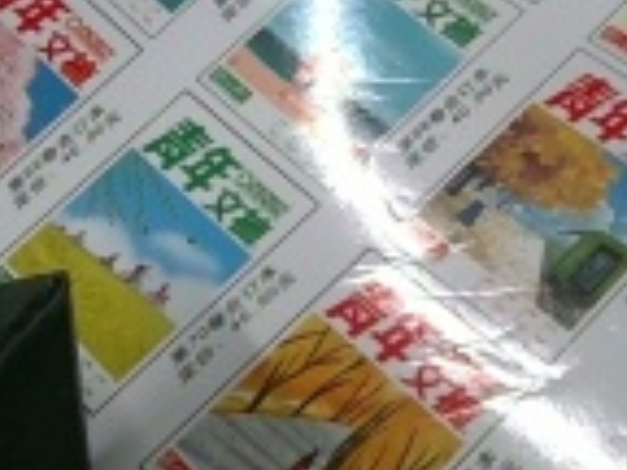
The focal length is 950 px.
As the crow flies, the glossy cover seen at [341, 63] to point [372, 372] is 4 centimeters.
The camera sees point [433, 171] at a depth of 11 centimeters.
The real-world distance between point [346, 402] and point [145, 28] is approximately 6 centimeters.
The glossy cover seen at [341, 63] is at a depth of 12 centimeters.
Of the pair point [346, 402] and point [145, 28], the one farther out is point [145, 28].
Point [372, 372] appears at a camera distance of 10 centimeters.
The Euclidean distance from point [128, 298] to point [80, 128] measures 3 centimeters.
